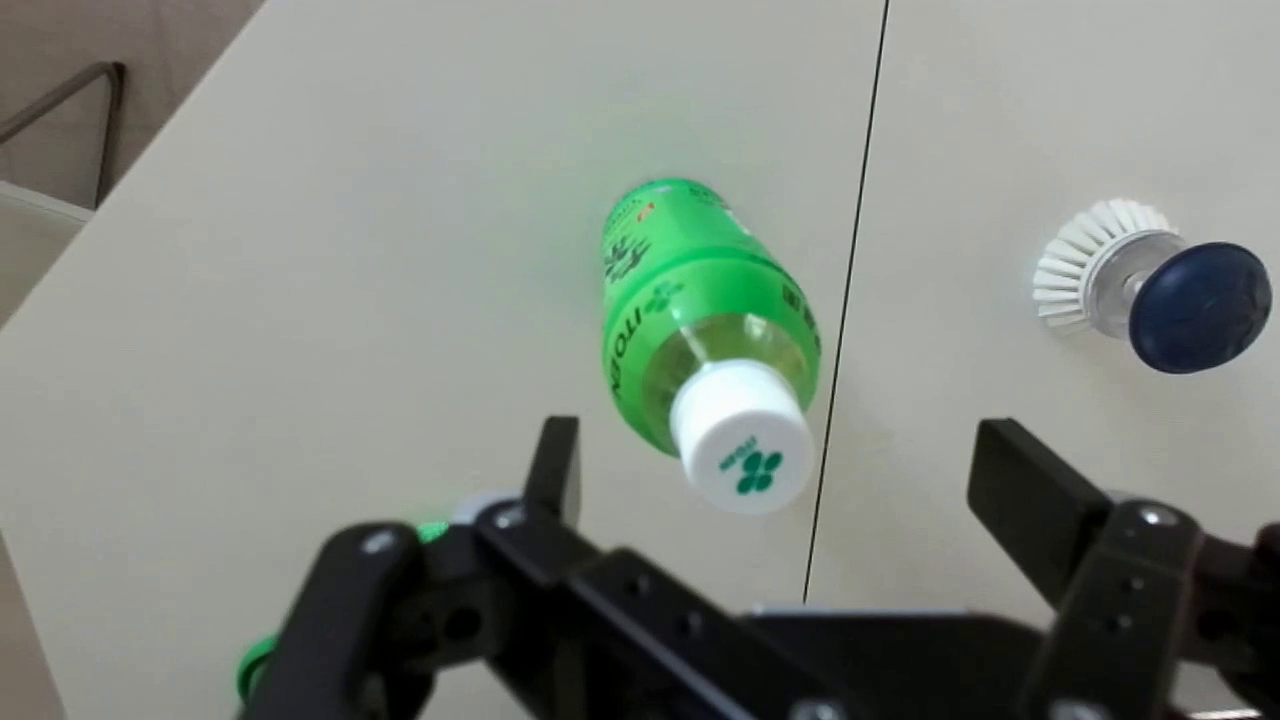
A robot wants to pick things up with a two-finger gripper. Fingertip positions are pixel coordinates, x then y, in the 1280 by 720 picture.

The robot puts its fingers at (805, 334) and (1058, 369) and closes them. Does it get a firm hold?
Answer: No

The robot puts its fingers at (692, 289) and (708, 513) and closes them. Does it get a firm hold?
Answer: Yes

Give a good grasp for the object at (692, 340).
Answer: [[575, 448], [844, 296]]

